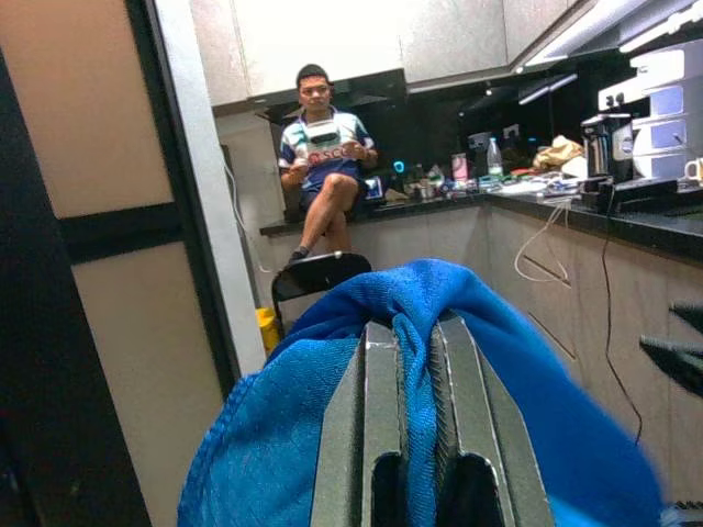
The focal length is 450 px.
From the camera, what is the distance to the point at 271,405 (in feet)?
0.384

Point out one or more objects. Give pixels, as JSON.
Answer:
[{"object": "dark kitchen counter", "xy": [438, 209]}, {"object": "person", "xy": [320, 142]}, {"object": "black folding chair", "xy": [320, 275]}]

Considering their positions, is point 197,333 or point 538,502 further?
point 197,333

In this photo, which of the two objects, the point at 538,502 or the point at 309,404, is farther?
the point at 309,404

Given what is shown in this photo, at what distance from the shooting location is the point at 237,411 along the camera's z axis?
0.409ft

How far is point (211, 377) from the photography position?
1118 mm

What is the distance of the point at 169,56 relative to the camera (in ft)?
3.495

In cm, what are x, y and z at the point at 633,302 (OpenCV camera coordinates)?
(64.7, 8.6, 103.1)

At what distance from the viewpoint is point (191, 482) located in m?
0.129

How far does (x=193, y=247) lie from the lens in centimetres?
108.5

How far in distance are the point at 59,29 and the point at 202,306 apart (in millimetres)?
640

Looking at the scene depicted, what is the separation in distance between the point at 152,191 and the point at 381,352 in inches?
41.29

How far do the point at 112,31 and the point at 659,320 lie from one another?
51.43 inches

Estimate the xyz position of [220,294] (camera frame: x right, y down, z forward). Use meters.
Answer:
(-0.341, 0.075, 1.143)

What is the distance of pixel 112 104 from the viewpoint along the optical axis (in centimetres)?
94.1

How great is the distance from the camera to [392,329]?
9.9 cm

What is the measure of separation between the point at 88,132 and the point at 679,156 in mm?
1477

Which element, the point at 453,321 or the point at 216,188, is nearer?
the point at 453,321
